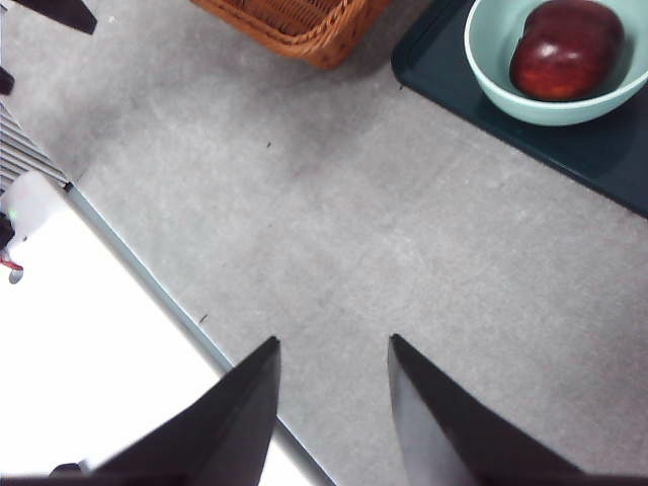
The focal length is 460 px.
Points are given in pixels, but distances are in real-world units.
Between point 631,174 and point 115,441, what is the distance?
1.357ft

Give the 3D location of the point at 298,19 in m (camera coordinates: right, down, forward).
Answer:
(-0.031, -0.206, 0.425)

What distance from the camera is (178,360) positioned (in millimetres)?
361

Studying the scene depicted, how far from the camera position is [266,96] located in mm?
417

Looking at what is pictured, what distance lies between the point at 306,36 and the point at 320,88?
0.064 metres

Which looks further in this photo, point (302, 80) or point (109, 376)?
point (302, 80)

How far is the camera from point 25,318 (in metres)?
0.426

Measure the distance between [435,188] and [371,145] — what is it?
0.217ft

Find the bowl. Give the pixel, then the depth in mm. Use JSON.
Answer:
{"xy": [496, 71], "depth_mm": 326}

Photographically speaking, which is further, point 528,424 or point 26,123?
point 26,123

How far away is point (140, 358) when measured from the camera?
37.2cm

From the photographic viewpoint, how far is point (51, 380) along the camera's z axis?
0.393m

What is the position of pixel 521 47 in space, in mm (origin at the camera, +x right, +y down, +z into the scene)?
(123, -126, 297)

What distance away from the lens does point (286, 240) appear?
36.3 cm

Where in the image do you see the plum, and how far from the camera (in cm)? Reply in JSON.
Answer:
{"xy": [566, 49], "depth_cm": 27.6}

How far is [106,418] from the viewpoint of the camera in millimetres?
363

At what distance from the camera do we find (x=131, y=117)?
0.468 m

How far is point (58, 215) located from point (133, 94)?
0.144m

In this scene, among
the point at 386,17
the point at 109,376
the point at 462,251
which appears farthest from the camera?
the point at 386,17
